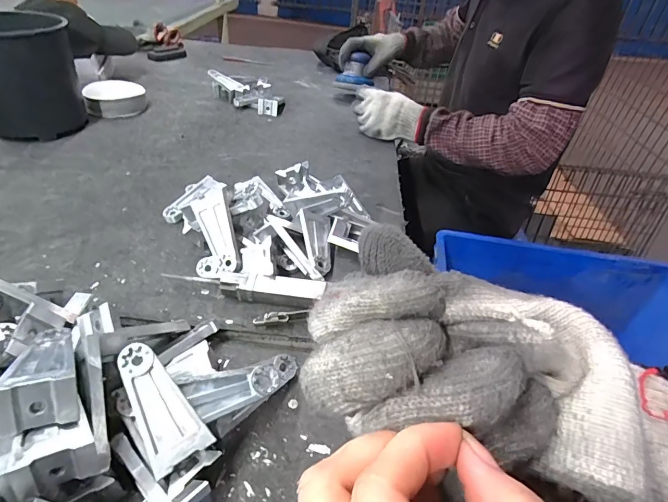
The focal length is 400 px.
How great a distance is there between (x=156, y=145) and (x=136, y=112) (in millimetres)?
180

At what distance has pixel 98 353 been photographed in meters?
0.306

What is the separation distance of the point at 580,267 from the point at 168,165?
0.894 meters

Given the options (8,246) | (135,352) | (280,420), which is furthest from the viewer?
(8,246)

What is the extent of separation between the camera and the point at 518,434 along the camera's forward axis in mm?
152

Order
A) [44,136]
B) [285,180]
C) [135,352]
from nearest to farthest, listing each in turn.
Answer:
[135,352]
[285,180]
[44,136]

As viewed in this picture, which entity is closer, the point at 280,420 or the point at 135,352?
the point at 135,352

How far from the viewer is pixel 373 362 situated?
146mm

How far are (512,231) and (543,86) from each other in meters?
0.376

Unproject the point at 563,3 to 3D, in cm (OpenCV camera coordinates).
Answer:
(37.4, -40.2, 65.5)

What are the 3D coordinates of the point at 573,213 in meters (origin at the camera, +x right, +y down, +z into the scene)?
(0.981, -0.152, 1.643)

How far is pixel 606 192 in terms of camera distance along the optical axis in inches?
62.38

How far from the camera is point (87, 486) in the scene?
27.8cm

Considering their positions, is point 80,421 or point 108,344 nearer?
point 80,421

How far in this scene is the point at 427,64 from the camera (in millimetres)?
1104

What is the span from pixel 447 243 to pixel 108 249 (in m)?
0.673

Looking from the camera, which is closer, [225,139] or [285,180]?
[285,180]

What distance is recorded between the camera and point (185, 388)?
0.316m

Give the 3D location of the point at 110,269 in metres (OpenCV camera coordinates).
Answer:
(-0.266, 0.021, 0.479)

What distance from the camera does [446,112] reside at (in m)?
0.764

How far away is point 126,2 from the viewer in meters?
1.773

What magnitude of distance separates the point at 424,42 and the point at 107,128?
0.772 m

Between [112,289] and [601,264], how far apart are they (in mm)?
958
